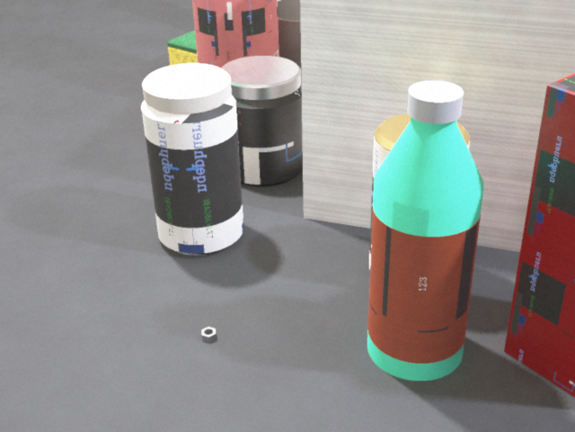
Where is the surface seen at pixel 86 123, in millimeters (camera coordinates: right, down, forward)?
(-219, -100, 855)

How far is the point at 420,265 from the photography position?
1.514 ft

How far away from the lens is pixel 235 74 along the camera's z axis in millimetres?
696

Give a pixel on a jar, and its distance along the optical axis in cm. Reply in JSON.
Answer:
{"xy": [193, 157], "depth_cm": 58.2}

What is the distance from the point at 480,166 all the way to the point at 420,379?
0.183m

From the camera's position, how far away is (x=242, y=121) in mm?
690

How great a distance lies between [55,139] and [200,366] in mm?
394

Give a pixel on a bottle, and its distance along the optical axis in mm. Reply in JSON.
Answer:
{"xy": [424, 240], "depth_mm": 452}

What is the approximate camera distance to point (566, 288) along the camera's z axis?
467mm

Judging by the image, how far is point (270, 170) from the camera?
0.713 meters

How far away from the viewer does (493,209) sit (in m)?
0.618

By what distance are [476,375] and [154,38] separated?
0.739 m

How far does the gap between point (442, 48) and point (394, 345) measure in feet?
0.713

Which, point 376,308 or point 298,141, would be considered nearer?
point 376,308

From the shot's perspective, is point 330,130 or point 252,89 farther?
point 252,89

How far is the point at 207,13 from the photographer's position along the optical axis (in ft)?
2.580

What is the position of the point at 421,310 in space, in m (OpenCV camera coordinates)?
(0.082, 0.058, 0.478)

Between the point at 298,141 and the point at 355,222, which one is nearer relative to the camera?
the point at 355,222

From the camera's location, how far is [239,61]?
72.2cm
